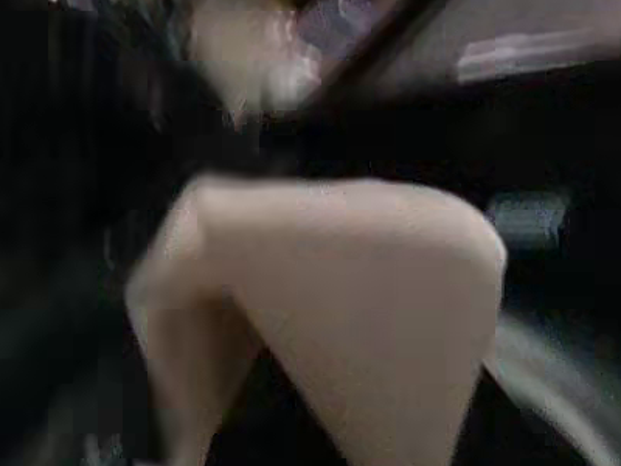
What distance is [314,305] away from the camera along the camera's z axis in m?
0.061

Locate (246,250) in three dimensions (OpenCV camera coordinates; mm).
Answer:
(-7, 2, 65)

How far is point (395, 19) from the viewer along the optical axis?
84.9 centimetres

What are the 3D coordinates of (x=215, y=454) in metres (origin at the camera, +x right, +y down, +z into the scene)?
(-0.010, 0.023, 0.064)

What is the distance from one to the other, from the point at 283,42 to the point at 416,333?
971mm

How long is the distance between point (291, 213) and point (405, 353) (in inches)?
0.69

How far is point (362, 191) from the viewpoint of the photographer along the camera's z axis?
0.064 m

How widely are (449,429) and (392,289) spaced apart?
0.048 feet

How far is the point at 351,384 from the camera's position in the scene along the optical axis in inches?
2.39

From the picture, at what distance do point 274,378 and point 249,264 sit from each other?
0.039ft

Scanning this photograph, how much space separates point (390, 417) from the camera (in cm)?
6.0

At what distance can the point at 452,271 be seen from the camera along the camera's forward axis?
0.059 meters

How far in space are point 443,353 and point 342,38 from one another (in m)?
0.861

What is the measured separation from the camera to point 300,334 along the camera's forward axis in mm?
62

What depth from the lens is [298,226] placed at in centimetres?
6.2

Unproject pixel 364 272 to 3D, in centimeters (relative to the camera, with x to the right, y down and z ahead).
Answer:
(0.5, 0.4, 5.9)

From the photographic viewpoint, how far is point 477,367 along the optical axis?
62 mm
